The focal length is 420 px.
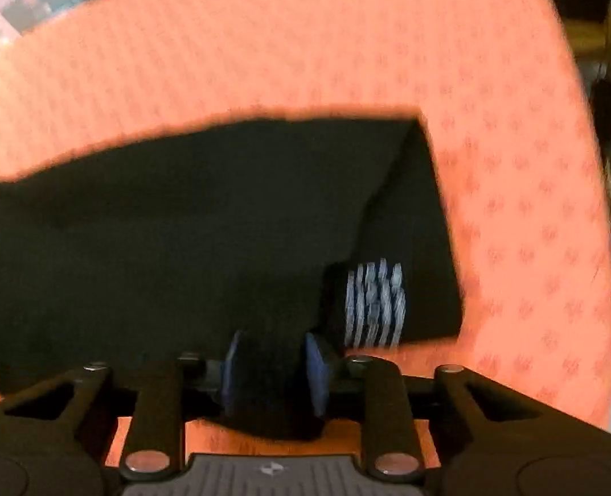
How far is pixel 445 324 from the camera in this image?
0.602 feet

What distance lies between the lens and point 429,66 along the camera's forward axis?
26.5cm

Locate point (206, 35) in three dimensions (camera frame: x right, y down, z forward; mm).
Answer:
(-86, -190, 337)

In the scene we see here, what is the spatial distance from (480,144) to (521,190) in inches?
1.50

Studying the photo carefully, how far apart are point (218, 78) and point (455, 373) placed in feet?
0.962

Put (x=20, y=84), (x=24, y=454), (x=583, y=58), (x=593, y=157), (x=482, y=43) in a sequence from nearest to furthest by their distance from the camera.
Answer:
(x=24, y=454) < (x=593, y=157) < (x=482, y=43) < (x=20, y=84) < (x=583, y=58)

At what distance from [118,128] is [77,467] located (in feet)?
1.070

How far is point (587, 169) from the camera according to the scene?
0.696ft

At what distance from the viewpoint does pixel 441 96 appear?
0.253m

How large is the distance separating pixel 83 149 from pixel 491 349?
0.340 m

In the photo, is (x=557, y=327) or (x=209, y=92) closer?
(x=557, y=327)

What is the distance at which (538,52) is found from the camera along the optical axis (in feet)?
0.815

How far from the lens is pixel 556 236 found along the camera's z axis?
20.4 cm

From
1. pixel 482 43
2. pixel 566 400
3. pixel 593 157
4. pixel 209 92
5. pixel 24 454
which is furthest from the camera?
pixel 209 92

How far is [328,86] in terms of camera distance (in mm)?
279

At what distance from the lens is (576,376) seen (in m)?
0.177

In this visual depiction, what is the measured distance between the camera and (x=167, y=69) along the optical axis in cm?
33.3

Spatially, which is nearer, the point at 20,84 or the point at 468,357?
the point at 468,357

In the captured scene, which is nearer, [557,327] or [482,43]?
[557,327]

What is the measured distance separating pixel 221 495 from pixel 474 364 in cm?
17.4

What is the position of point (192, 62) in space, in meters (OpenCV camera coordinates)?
(-0.094, -0.157, 0.326)

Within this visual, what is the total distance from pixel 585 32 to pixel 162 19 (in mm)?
799

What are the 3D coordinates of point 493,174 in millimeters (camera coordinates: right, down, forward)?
(110, -41, 227)
